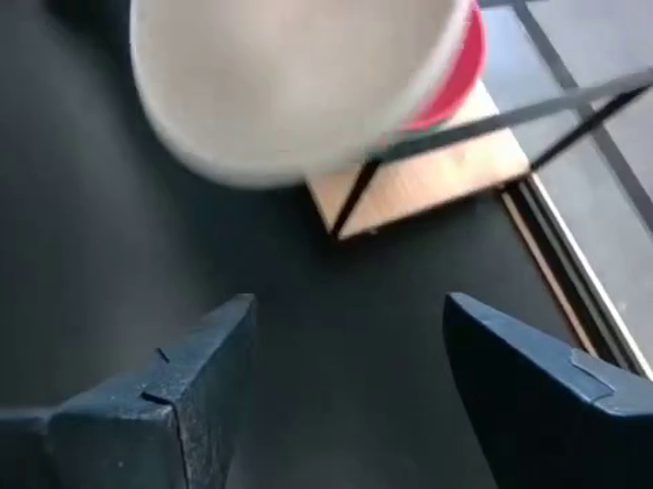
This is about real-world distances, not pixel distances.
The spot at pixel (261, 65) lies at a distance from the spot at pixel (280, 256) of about 0.191 m.
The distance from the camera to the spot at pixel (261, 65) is 0.233 m.
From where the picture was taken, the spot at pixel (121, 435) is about 0.044 m away.
